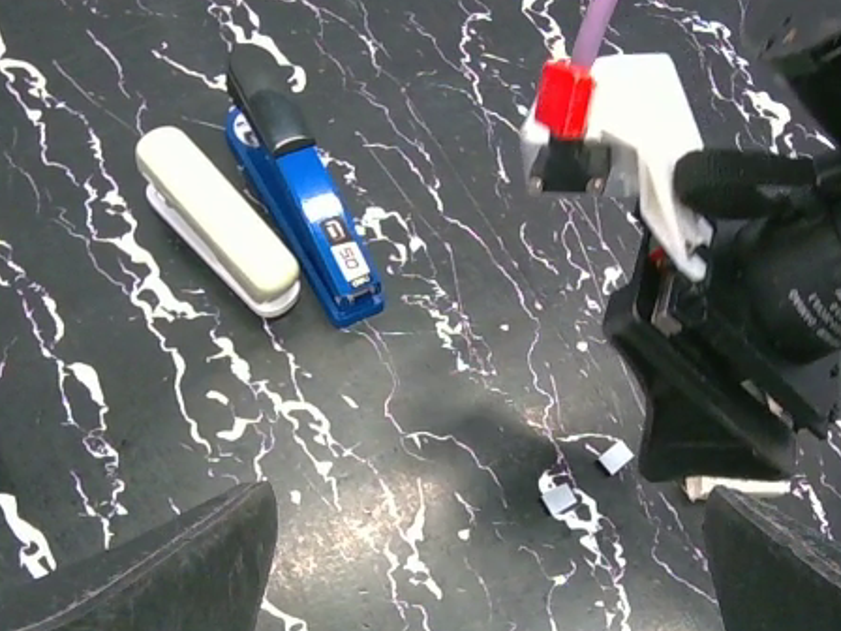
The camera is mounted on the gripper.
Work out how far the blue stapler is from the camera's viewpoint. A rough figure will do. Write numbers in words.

Thirty-nine centimetres.

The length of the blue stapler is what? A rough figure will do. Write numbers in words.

Sixteen centimetres.

